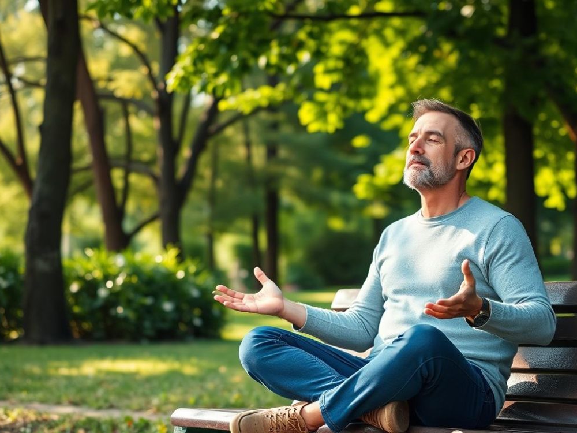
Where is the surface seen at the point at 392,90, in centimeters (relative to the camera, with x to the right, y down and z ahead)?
(177, -215, 1602)

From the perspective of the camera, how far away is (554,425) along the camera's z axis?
3.71m

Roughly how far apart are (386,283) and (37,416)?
377 centimetres

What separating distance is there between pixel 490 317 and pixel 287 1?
16.0 m

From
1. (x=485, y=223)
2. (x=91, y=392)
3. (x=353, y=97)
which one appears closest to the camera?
(x=485, y=223)

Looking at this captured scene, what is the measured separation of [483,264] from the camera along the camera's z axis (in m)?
3.71

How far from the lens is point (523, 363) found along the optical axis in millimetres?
4064

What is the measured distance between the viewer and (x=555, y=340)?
397cm

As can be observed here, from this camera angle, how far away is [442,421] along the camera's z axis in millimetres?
3560

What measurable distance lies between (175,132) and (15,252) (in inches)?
578

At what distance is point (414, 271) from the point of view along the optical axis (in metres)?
3.91

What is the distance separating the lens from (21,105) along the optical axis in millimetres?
29435

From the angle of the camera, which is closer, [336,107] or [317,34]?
[317,34]

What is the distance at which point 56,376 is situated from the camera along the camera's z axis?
374 inches

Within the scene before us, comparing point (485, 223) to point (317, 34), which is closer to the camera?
point (485, 223)

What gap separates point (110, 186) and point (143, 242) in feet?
138

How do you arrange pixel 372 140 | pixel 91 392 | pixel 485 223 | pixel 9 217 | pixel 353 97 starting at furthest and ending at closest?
pixel 372 140
pixel 9 217
pixel 353 97
pixel 91 392
pixel 485 223

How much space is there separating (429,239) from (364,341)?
2.04 ft

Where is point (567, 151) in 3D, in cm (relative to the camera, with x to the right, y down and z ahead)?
(468, -109, 1564)

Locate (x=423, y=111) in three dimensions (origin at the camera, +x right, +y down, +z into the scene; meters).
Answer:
(0.59, -0.46, 4.11)

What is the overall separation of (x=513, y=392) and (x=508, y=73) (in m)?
8.21

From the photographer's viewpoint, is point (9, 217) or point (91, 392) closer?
point (91, 392)

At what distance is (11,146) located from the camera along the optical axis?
2834 centimetres
